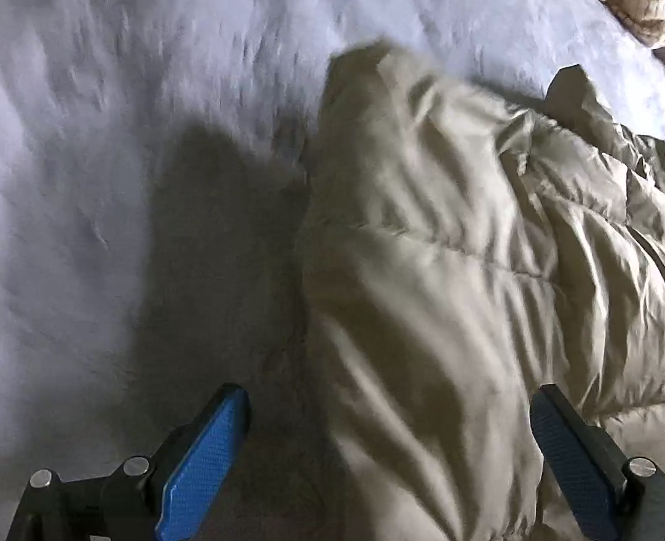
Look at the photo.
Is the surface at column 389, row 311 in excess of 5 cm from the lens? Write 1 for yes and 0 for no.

1

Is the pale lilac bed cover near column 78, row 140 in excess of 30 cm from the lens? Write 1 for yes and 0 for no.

0

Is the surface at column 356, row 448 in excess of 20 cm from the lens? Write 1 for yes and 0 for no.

0

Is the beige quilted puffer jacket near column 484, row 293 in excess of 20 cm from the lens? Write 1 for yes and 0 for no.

0

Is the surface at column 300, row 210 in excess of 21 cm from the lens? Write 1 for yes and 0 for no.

0

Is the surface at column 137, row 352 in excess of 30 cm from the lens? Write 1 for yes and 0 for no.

0

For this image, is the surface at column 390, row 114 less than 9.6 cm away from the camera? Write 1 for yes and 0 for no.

0

